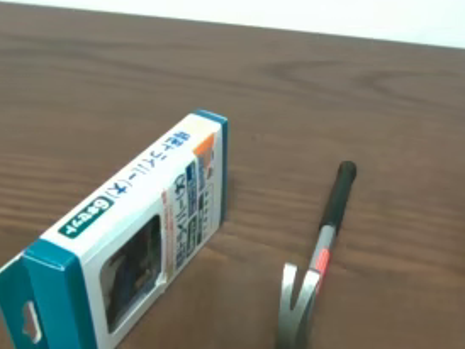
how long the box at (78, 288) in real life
14.6 cm
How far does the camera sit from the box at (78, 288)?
22.6 cm
